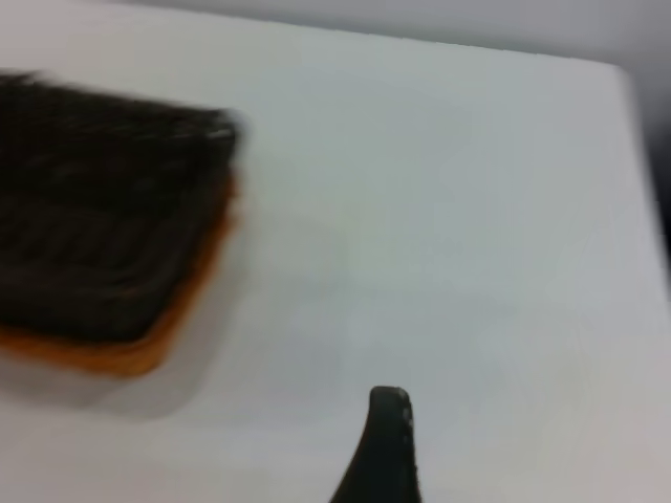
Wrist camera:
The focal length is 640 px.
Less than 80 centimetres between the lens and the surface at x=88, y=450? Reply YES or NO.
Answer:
YES
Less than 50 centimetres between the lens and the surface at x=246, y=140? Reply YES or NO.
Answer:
NO
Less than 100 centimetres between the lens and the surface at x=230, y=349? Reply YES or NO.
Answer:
YES
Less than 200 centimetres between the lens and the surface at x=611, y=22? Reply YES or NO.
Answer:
YES
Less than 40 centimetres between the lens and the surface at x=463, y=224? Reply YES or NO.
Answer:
NO
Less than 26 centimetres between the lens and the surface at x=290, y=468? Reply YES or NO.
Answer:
NO
